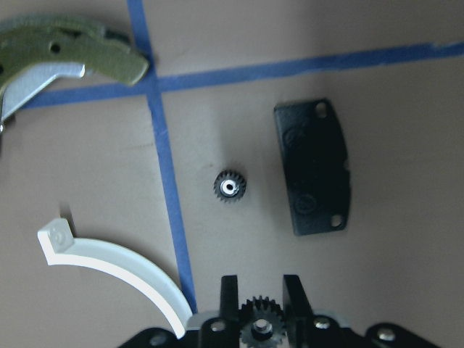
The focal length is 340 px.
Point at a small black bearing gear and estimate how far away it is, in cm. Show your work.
Position in the image: (229, 186)
Opposite edges: (224, 201), (235, 171)
Apparent size = √((235 − 224)² + (201 − 171)²) = 32 px
True size ≈ 2.1 cm
Depth = focal length × true size ÷ apparent size = 340 × 2.1 ÷ 32 = 22.3 cm
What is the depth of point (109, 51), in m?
0.195
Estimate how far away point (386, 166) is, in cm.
22.1
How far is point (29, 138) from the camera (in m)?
0.238
